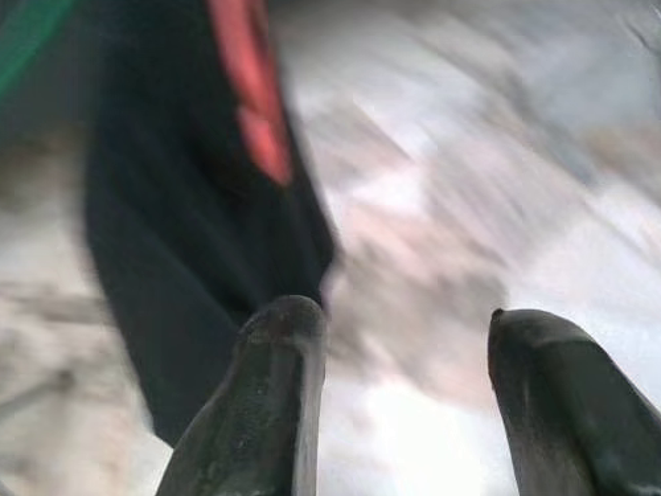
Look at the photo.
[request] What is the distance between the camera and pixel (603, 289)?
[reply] 34.3 in.
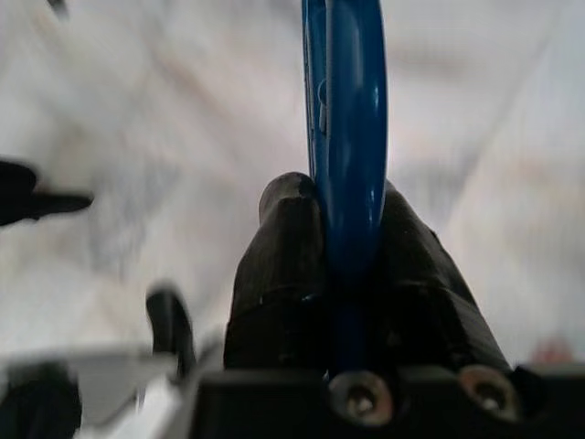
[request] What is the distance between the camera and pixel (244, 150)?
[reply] 25.9 in.
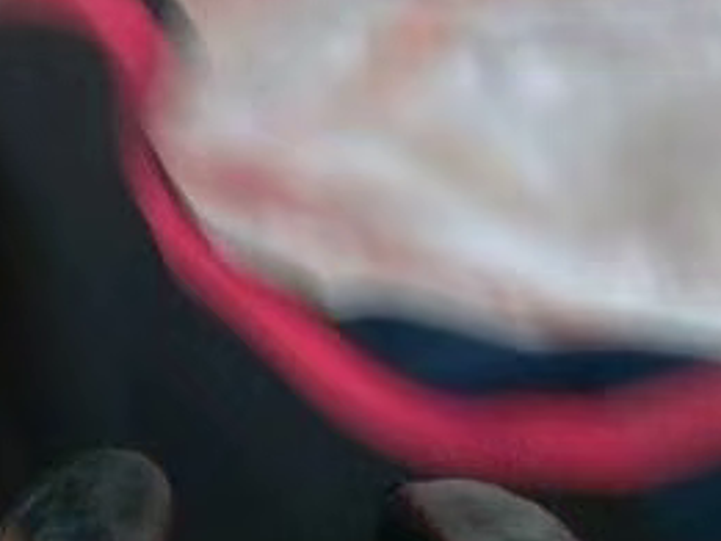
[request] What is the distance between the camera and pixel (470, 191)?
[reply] 12.3 in.
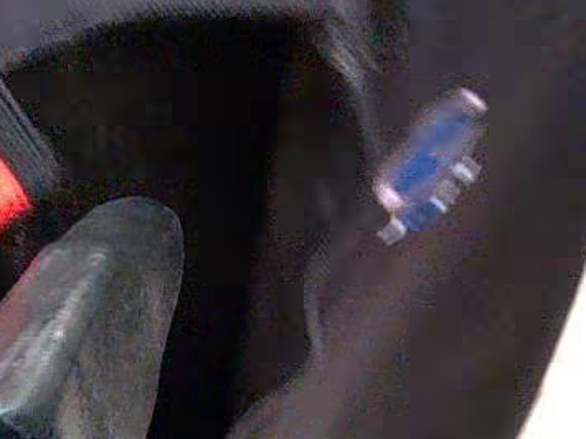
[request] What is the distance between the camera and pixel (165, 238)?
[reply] 3.6 in.
